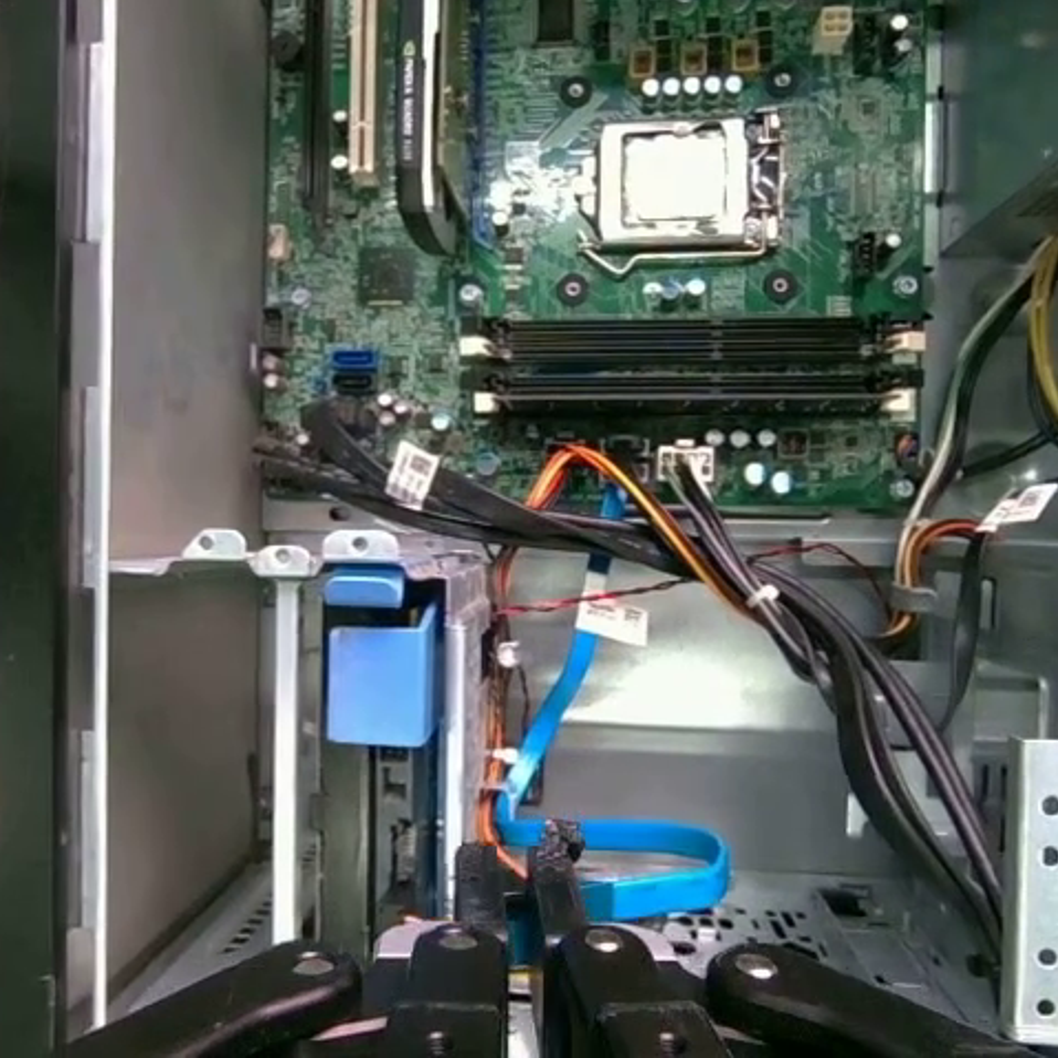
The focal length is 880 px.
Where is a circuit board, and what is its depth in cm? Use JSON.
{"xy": [794, 87], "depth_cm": 31.3}
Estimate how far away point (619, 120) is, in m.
0.322
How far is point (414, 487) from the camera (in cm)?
26.5
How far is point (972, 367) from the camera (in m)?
0.303
